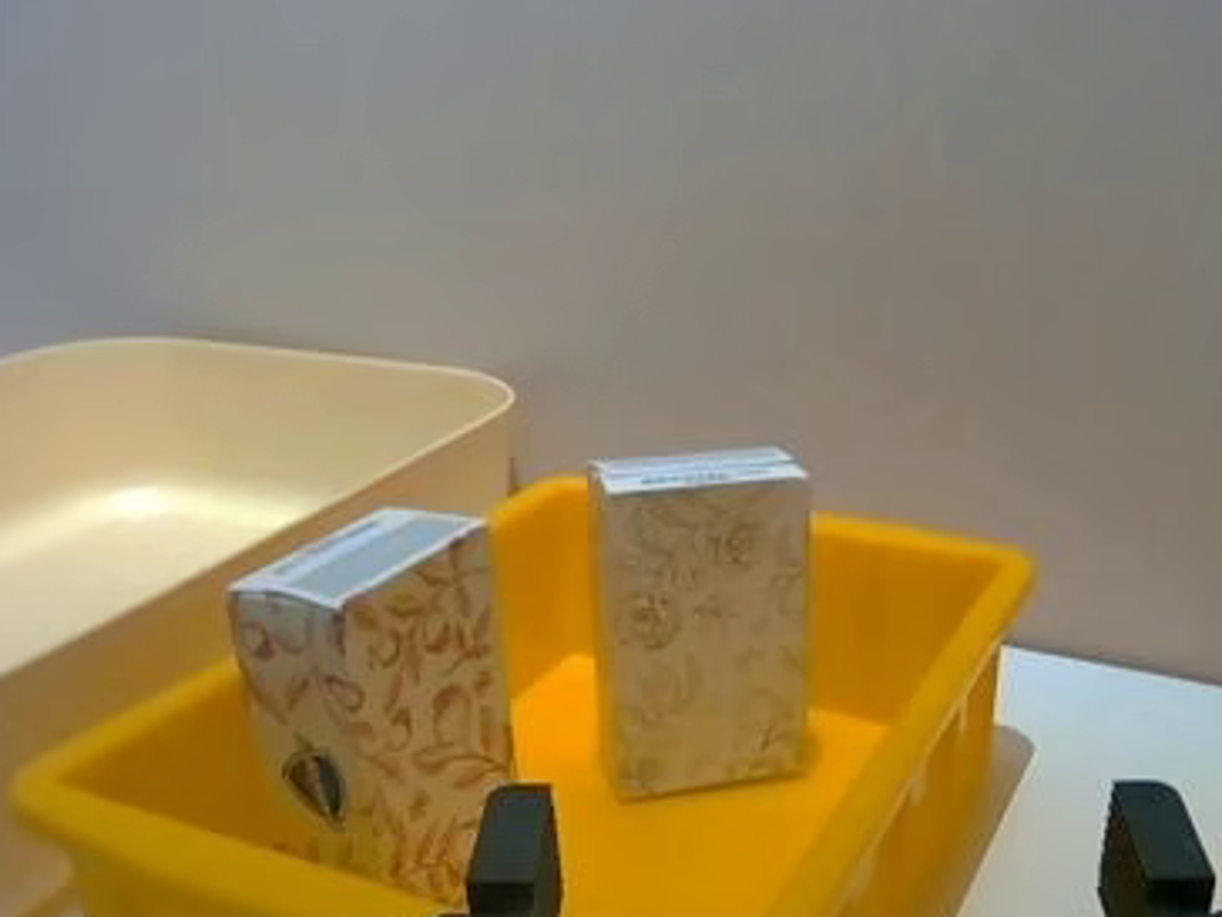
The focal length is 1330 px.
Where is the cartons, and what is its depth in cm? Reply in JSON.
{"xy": [374, 696], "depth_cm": 31.1}
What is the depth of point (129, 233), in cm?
63.8
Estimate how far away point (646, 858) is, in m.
0.38
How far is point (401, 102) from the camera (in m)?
0.55
